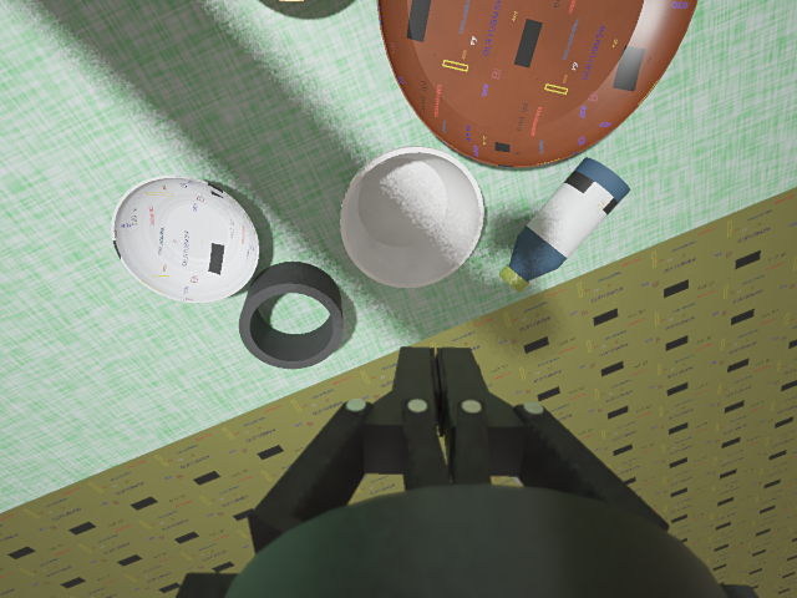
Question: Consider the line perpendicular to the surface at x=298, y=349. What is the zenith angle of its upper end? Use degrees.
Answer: 90°

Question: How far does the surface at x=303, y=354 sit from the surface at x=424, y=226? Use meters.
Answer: 0.175 meters

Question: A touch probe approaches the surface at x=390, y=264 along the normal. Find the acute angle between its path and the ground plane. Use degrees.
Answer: 16°

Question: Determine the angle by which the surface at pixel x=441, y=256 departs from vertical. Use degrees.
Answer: 14°

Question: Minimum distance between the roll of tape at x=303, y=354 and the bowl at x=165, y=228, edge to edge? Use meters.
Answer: 0.009 meters

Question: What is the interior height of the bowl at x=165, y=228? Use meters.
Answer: 0.029 meters

